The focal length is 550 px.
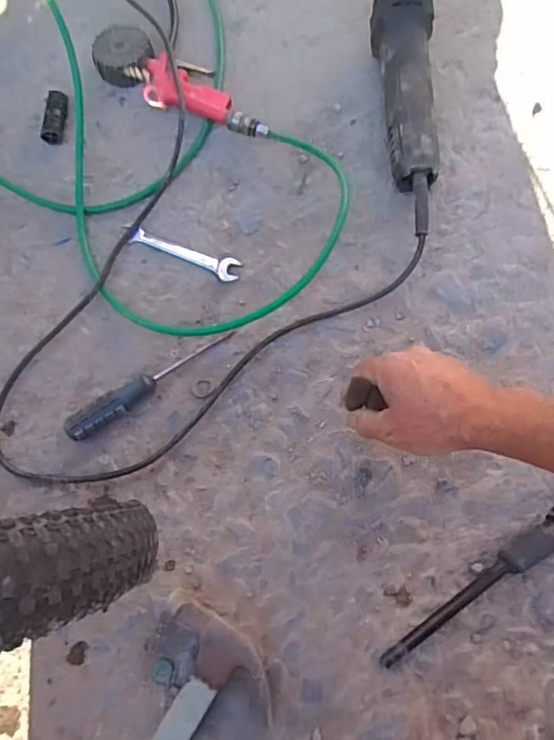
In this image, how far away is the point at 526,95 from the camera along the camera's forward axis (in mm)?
680

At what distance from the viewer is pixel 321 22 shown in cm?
73.0

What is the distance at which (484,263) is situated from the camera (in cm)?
60.0

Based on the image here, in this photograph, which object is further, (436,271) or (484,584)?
(436,271)

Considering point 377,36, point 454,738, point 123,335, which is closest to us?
point 454,738

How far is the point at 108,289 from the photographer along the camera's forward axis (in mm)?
588

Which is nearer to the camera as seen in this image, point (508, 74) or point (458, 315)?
point (458, 315)

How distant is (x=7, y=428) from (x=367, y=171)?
48.1 cm

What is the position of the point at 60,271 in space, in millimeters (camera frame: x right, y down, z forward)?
(-236, -107, 602)

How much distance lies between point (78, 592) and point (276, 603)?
320mm

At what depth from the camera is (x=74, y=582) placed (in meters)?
0.200

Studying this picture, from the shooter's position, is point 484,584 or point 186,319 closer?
point 484,584

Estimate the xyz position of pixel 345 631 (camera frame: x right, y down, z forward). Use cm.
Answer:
(6.0, 22.8, 48.4)

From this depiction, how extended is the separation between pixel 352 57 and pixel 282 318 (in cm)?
37.8

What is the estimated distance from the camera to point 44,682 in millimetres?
470

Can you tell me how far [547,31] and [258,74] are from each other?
0.382 m

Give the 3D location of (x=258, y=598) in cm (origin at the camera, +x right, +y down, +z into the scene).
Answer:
(-1.6, 20.3, 49.1)

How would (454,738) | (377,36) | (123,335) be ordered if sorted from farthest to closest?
1. (377,36)
2. (123,335)
3. (454,738)

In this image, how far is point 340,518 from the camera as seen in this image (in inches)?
20.28

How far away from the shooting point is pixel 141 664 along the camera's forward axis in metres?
0.476

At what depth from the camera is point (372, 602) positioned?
491mm

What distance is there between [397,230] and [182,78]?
324 mm
